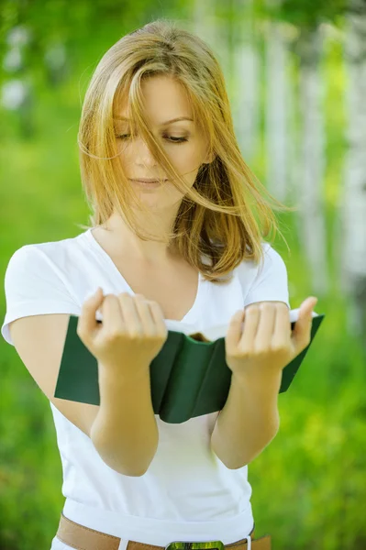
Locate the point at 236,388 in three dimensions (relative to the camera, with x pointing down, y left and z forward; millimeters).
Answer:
(151, -71, 2038)

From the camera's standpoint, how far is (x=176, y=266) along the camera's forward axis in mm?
2614

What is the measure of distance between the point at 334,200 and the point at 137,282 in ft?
30.6

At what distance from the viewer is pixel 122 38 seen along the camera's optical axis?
2509mm

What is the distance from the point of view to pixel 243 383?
1.99m

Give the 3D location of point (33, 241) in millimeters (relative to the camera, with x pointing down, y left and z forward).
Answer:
(-233, 1039, 10657)

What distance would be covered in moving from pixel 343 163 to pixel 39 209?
117 inches

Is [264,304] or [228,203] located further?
[228,203]

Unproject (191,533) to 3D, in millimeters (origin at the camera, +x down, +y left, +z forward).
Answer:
(377, -12, 2233)

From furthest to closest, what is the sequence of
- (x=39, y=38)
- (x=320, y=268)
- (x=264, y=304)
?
(x=320, y=268), (x=39, y=38), (x=264, y=304)

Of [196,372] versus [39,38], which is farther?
[39,38]

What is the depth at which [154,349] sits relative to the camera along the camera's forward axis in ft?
5.78

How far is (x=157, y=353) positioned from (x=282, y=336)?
160 millimetres

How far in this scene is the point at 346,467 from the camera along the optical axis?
6.34 meters

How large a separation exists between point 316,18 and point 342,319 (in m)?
2.40

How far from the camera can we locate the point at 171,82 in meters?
2.38

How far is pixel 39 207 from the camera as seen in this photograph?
11.5 m

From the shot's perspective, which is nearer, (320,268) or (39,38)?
(39,38)

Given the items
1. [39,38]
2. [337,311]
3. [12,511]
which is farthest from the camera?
[337,311]

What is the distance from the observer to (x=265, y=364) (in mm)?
1889

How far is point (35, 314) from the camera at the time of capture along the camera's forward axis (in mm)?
2164

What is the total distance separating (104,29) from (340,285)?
2.35 meters

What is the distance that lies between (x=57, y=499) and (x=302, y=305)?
4049 mm
